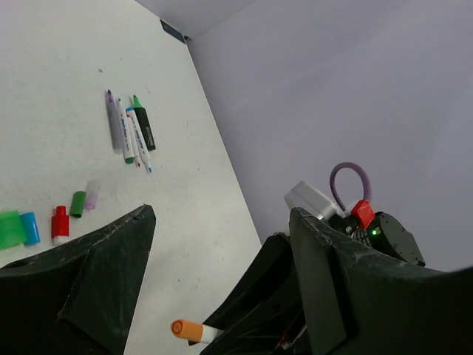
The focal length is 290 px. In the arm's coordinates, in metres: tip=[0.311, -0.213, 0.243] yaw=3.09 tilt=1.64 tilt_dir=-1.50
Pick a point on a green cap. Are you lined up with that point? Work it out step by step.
Green cap: at (12, 232)
Going straight down, the gripper lands: left of the image
Offset right in the image: about -0.015 m (measured parallel to the ground, though from here the point appears right of the landing spot)
Offset up in the image: about 0.057 m
Image right, in the arm's axes = (cos(yaw), sin(yaw)) = (cos(3.09), sin(3.09)) = (-0.999, 0.052)
Image up, in the arm's axes = (-sin(yaw), cos(yaw)) = (-0.052, -0.999)
Move = offset right * image right + offset up * image up = -0.015 * (-0.999, 0.052) + 0.057 * (-0.052, -0.999) = (0.012, -0.058) m
New position = tip + move = (0.311, -0.213) + (0.012, -0.058) = (0.323, -0.271) m
Distance to move = sqrt(0.012^2 + (-0.058)^2) = 0.059 m
Lined up (within 0.02 m)? 0.059 >= 0.02, so no
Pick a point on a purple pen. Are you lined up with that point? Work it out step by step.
Purple pen: at (114, 122)
Going straight down, the gripper lands: left of the image
Offset right in the image: about 0.015 m
Offset up in the image: about 0.280 m
Image right, in the arm's axes = (cos(yaw), sin(yaw)) = (cos(3.09), sin(3.09)) = (-0.999, 0.052)
Image up, in the arm's axes = (-sin(yaw), cos(yaw)) = (-0.052, -0.999)
Move = offset right * image right + offset up * image up = 0.015 * (-0.999, 0.052) + 0.280 * (-0.052, -0.999) = (-0.030, -0.279) m
New position = tip + move = (0.311, -0.213) + (-0.030, -0.279) = (0.281, -0.492) m
Distance to move = sqrt((-0.030)^2 + (-0.279)^2) = 0.281 m
Lined up (within 0.02 m)? 0.281 >= 0.02, so no
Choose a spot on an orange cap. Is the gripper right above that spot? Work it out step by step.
Orange cap: at (185, 329)
Going straight down, the gripper lands: left of the image
Offset right in the image: about 0.079 m
Offset up in the image: about -0.018 m
Image right, in the arm's axes = (cos(yaw), sin(yaw)) = (cos(3.09), sin(3.09)) = (-0.999, 0.052)
Image up, in the arm's axes = (-sin(yaw), cos(yaw)) = (-0.052, -0.999)
Move = offset right * image right + offset up * image up = 0.079 * (-0.999, 0.052) + (-0.018) * (-0.052, -0.999) = (-0.078, 0.022) m
New position = tip + move = (0.311, -0.213) + (-0.078, 0.022) = (0.233, -0.191) m
Distance to move = sqrt((-0.078)^2 + 0.022^2) = 0.081 m
Lined up (within 0.02 m)? 0.081 >= 0.02, so no
